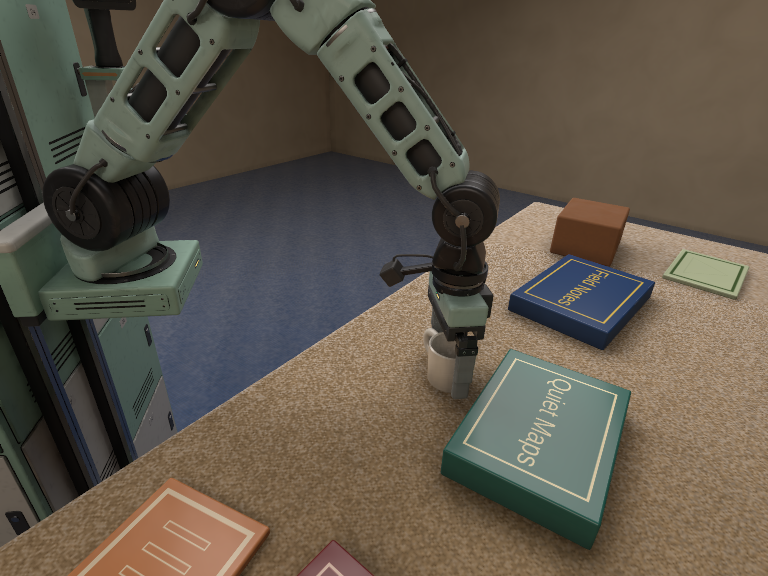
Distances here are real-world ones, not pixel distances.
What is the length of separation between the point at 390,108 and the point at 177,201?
4.003 meters

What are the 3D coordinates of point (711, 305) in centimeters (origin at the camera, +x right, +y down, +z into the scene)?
(61.0, 3.3, 86.0)

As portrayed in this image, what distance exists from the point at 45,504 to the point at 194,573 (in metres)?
0.512

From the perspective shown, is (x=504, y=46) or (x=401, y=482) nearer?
(x=401, y=482)

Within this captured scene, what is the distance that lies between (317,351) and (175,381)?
1.549m

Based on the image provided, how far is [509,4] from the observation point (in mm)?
3969

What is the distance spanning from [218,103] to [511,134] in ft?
9.213

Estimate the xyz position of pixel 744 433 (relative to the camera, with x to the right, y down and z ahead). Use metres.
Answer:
(0.453, 0.183, 0.580)

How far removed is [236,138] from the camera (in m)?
4.688

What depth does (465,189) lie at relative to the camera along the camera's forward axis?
491 mm

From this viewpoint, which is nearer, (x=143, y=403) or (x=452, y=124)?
(x=143, y=403)

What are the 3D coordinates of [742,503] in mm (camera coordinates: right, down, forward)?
(382, 230, 492)

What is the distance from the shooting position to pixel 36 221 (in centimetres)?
64.0

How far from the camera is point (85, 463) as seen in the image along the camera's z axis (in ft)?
2.614

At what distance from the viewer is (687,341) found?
2.475 feet

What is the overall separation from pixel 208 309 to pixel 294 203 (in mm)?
1782

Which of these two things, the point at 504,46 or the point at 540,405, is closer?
the point at 540,405

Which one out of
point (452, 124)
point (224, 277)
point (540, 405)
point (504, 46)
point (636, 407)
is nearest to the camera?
point (540, 405)

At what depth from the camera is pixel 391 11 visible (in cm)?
464.5

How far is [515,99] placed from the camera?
4234 millimetres

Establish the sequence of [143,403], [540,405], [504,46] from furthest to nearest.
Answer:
[504,46] → [143,403] → [540,405]

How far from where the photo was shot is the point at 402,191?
4454 mm

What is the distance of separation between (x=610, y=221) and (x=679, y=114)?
3.341 meters
